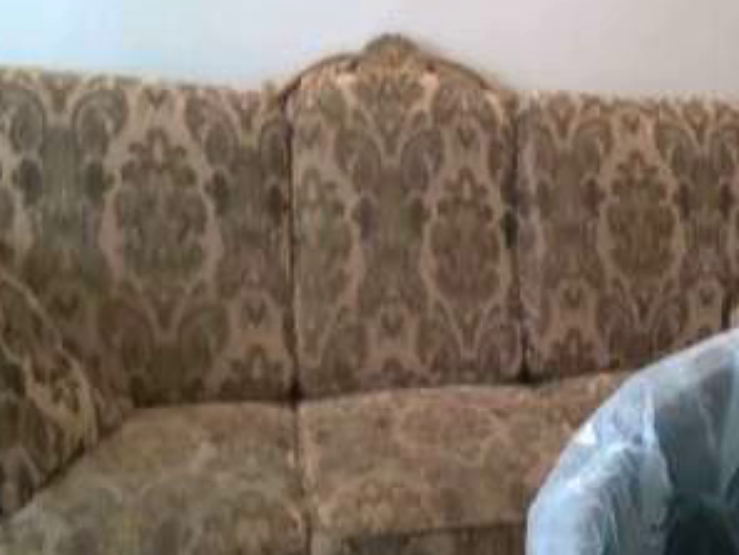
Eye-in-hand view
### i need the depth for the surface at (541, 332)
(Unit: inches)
77.3 in.

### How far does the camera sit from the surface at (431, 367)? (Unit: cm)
192.6 cm.

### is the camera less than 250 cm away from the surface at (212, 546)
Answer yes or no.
Yes.

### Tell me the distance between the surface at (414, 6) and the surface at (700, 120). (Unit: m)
0.793 m.

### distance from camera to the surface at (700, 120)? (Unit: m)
2.045 m.

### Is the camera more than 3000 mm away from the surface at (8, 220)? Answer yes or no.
No.

